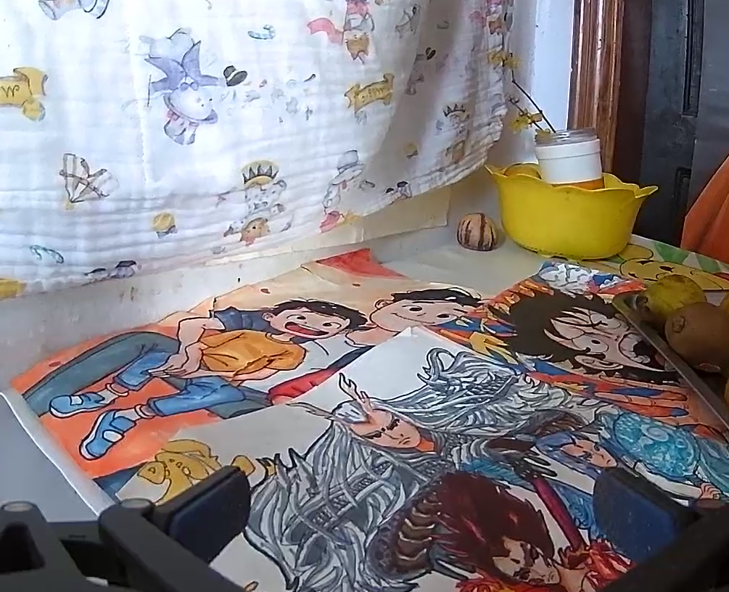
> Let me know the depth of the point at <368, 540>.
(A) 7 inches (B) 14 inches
(A)
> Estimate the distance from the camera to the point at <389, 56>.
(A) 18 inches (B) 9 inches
(A)
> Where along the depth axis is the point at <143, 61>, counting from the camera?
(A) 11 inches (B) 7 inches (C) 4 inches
(A)
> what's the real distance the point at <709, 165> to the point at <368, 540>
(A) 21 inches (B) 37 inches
(B)
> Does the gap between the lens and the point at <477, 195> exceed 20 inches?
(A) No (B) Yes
(B)
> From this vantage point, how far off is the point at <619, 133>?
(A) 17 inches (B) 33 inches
(B)
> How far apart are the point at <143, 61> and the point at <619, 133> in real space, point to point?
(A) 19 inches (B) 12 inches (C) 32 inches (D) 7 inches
(C)
